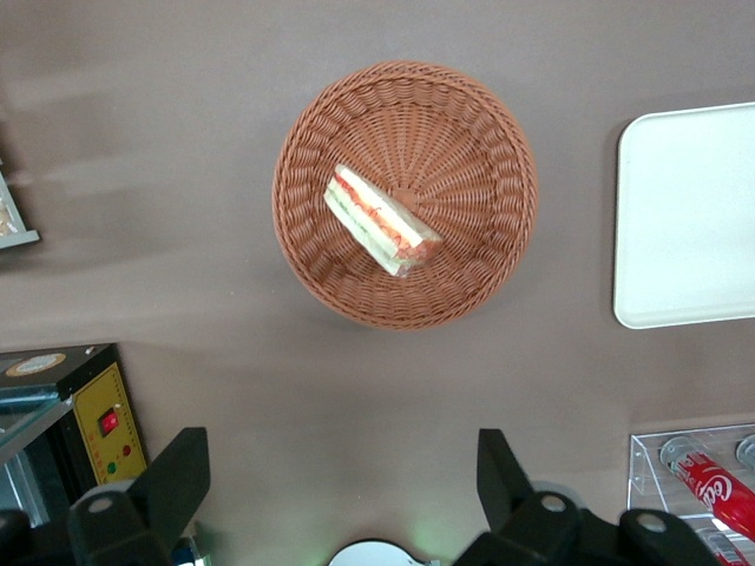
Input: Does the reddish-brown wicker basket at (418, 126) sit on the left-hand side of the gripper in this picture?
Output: No.
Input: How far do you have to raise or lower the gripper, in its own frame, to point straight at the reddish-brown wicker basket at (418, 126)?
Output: 175 mm up.
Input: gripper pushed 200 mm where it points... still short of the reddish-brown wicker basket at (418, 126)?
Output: Yes.
